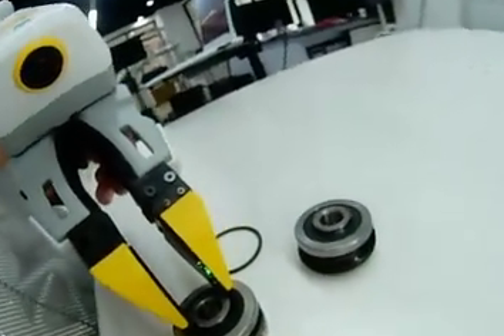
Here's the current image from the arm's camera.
Operator: Would a ruler show the small metal wheel @ (336, 234) as wider than 2 cm? Return JSON.
Robot: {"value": true}
Operator: Tell me the distance between the camera and the small metal wheel @ (336, 234). I need it in centimetres. Return JSON.
Robot: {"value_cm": 14.3}
